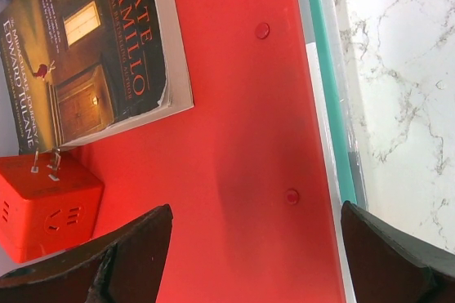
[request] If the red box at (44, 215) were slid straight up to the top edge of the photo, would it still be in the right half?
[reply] no
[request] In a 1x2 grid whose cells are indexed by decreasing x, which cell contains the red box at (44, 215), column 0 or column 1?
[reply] column 1
